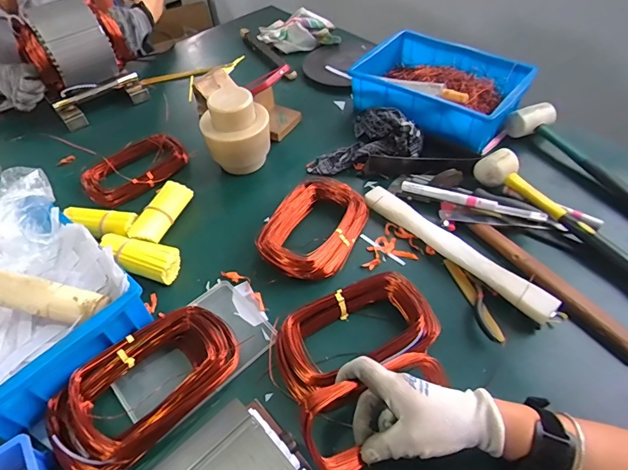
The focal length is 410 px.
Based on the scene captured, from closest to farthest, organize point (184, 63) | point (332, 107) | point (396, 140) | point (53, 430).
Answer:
point (53, 430), point (396, 140), point (332, 107), point (184, 63)

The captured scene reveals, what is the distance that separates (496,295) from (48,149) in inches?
32.85

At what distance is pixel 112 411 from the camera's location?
45.8 cm

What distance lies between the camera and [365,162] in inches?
27.69

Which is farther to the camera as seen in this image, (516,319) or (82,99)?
(82,99)

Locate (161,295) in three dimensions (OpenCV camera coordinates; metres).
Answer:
(-0.209, 0.083, 0.561)

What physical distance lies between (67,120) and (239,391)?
687 millimetres

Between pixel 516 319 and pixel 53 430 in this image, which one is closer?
pixel 53 430

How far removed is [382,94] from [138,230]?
1.630 ft

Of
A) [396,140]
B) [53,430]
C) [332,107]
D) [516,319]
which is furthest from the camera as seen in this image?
[332,107]

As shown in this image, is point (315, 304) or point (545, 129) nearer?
point (315, 304)

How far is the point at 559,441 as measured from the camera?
36.2cm

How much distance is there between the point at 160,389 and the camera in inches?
18.53

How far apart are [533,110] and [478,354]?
487 mm

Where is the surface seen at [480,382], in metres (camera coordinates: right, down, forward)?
(0.196, 0.174, 0.479)

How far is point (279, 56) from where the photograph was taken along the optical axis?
0.967 meters

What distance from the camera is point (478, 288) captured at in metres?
0.540

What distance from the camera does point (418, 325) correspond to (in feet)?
1.617

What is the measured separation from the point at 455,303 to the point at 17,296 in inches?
20.56

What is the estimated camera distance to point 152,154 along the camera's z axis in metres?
0.733

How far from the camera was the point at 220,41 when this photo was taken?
1146mm

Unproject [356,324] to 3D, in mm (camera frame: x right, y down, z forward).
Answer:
(55, 116, 524)

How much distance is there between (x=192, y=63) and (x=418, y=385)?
3.716ft
